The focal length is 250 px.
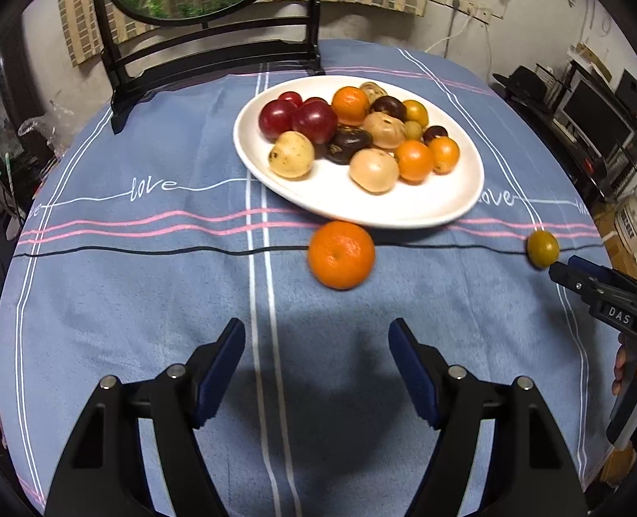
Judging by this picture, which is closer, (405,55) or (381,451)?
(381,451)

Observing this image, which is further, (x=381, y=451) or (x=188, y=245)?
(x=188, y=245)

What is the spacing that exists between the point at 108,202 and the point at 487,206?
0.410 m

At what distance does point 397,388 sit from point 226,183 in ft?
0.704

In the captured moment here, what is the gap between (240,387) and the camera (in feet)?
0.461

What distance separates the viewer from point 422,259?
19.1cm

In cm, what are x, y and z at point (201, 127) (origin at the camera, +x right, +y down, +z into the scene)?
(-14.1, -15.9, 25.3)

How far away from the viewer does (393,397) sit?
0.143 metres

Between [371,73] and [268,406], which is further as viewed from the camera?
[371,73]

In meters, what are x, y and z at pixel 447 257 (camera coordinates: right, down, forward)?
(0.108, -0.001, 0.192)

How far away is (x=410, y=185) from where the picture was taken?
22.0 cm

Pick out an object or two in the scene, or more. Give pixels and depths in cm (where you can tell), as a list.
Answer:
- plate [448,208]
- orange [341,254]: 15.6 cm

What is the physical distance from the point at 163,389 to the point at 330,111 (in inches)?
8.80

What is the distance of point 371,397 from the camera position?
0.143 meters

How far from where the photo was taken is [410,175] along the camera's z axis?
0.676 feet

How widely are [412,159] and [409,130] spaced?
68 mm

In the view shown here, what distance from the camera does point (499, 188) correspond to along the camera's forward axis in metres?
0.234

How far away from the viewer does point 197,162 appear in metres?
0.226
